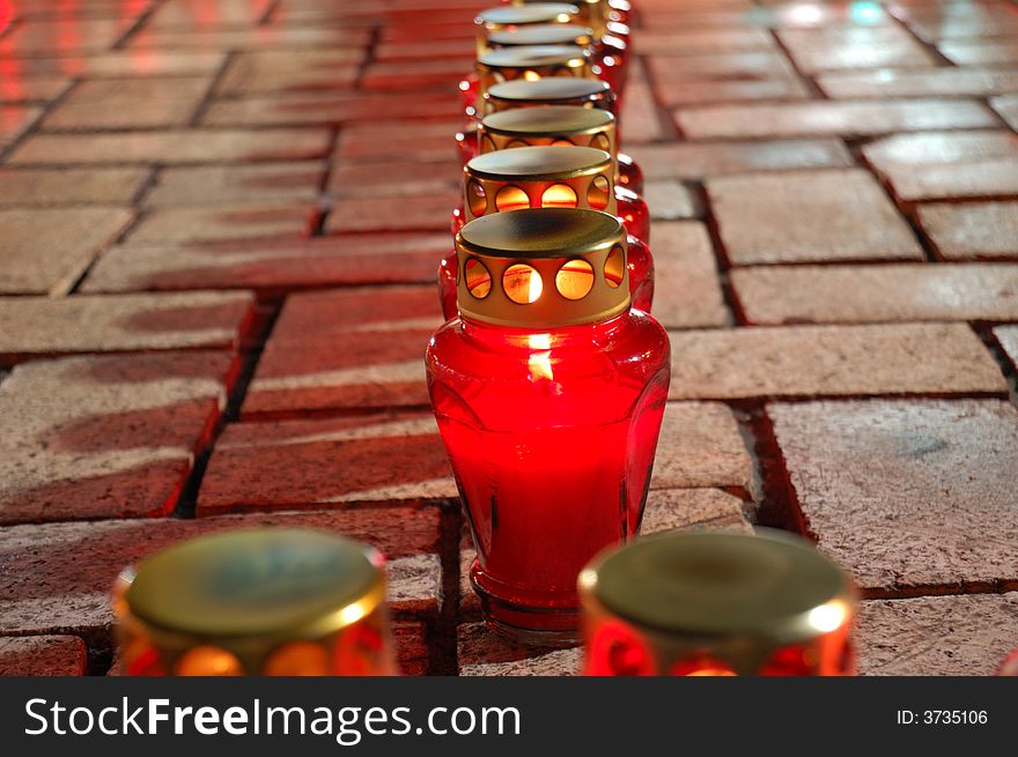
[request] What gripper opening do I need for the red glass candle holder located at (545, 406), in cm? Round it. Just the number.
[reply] 8
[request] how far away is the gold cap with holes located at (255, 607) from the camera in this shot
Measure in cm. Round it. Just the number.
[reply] 51
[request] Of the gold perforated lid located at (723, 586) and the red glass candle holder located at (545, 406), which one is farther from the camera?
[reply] red glass candle holder
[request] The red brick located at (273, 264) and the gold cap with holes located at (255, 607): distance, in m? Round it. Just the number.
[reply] 0.86
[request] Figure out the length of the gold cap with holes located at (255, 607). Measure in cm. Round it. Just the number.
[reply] 7
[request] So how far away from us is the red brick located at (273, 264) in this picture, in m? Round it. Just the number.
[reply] 1.36
